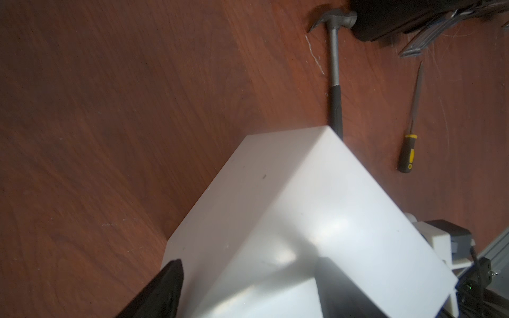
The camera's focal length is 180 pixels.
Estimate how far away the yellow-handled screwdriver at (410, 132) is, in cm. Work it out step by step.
True size ≈ 17.1 cm
Edge pixels: (403, 172), (422, 68)
Size in the image = sqrt((422 - 403)^2 + (172 - 68)^2) = 106 px
Depth = focal length * true size / size in the image = 180 * 17.1 / 106 = 29.0 cm
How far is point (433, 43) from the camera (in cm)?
30.3
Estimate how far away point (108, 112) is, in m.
0.180
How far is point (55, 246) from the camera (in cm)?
17.9
